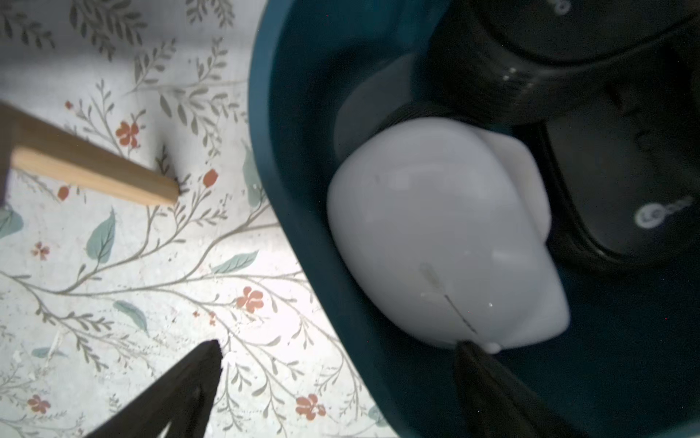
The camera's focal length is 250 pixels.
Q: What is the depth value of the point at (531,398)? Say it as you would aloud.
A: seven centimetres
Q: Give the 3D distance separating the point at (130,123) and the point at (373,63). Say it as you would aloud.
A: thirteen centimetres
Q: Let me know whether the point at (130,123) is farther from the camera than 20 centimetres. Reply YES or NO.
A: NO
Q: What's the depth of the point at (89,103) in this frame? Say it as you would aloud.
A: thirteen centimetres
Q: From the viewpoint of this shot, is the point at (166,276) under 9 centimetres away? Reply YES or NO.
A: NO
